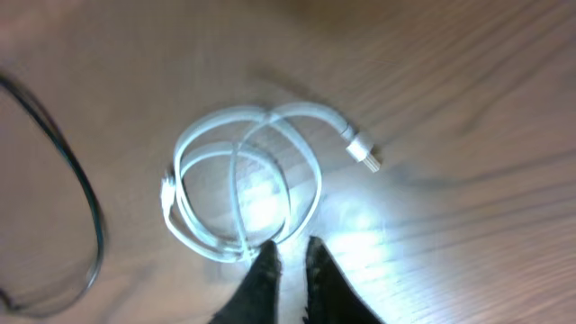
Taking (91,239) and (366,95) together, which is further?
(91,239)

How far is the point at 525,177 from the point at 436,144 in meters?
0.070

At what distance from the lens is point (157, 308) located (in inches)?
10.37

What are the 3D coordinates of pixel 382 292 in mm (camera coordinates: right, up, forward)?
(82, -112, 246)

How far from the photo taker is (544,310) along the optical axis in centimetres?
24.5

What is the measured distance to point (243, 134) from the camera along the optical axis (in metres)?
0.200

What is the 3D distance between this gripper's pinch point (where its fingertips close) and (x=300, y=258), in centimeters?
14.8

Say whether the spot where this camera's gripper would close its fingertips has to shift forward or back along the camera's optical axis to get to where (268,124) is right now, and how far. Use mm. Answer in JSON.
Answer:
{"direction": "forward", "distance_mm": 103}

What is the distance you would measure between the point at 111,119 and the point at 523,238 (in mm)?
315

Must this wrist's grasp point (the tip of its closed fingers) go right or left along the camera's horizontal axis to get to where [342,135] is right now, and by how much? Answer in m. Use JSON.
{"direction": "right", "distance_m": 0.039}

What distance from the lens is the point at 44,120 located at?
20.4cm

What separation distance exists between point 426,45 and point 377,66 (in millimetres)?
30

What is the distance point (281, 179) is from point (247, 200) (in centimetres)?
3.1

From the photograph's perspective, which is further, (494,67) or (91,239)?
(91,239)

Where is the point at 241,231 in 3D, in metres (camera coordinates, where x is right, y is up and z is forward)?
(-0.034, -0.055, 0.228)

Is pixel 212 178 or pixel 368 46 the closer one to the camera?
pixel 368 46

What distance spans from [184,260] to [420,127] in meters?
0.209

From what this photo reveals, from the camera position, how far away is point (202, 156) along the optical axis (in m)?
0.208

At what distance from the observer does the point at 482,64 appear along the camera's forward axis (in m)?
0.178

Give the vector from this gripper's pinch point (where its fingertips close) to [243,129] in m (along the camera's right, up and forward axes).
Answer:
(-0.028, 0.056, 0.104)

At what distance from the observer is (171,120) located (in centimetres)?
20.0

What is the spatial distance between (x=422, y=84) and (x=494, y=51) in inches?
1.76

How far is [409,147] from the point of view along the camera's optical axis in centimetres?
19.9

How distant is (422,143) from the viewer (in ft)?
0.648

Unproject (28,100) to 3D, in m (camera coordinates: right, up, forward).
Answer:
(-0.177, 0.042, 0.199)
